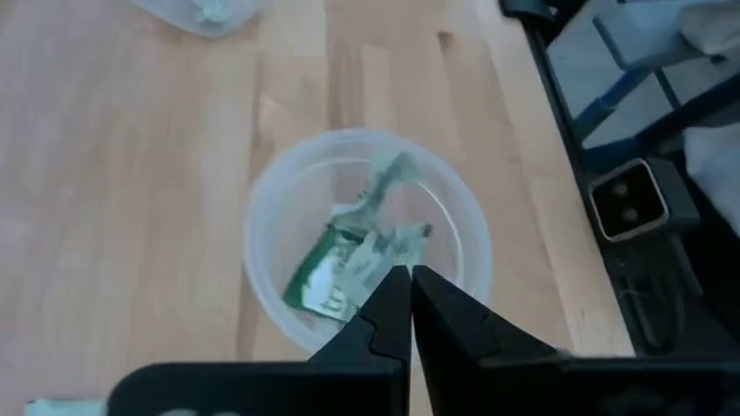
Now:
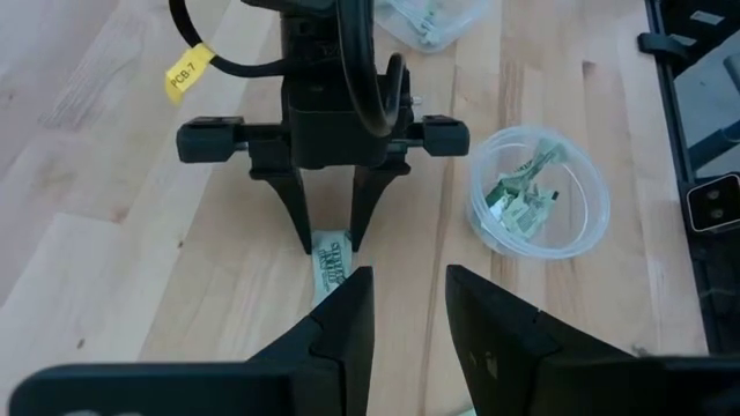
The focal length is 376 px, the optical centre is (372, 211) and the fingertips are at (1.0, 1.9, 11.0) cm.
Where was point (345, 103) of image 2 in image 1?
out of view
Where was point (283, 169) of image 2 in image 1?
out of view
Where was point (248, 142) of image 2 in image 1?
out of view
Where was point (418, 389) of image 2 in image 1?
out of view
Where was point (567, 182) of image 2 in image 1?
[435, 203]
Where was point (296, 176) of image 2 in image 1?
out of view
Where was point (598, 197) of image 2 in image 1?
[469, 221]
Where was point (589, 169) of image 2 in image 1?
[449, 181]
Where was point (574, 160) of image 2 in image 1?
[427, 171]
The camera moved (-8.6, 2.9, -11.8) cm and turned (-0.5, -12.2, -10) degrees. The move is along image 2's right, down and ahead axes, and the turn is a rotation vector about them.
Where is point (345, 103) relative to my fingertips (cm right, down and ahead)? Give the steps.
Same point in image 1: out of view, so can't triangulate
Depth ≈ 17.4 cm
Right of the camera = (x - centre x) * depth / focal length = (345 - 372) * 17.4 / 376 = -1.2 cm
Down from the camera = (y - centre y) * depth / focal length = (103 - 211) * 17.4 / 376 = -5.0 cm
From the fingertips = (right, down, depth) - fingertips = (-1.2, -5.0, 17.4) - (1.0, 1.9, 11.0) = (-2.2, -6.9, 6.4) cm
Would closing now pinch that exact spot? no
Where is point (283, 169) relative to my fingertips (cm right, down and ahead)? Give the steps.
Same point in image 1: out of view, so can't triangulate
Depth ≈ 23.2 cm
Right of the camera = (x - centre x) * depth / focal length = (283 - 372) * 23.2 / 376 = -5.5 cm
Down from the camera = (y - centre y) * depth / focal length = (169 - 211) * 23.2 / 376 = -2.6 cm
From the fingertips = (right, down, depth) - fingertips = (-5.5, -2.6, 23.2) - (1.0, 1.9, 11.0) = (-6.5, -4.5, 12.2) cm
Would closing now pinch that exact spot? no
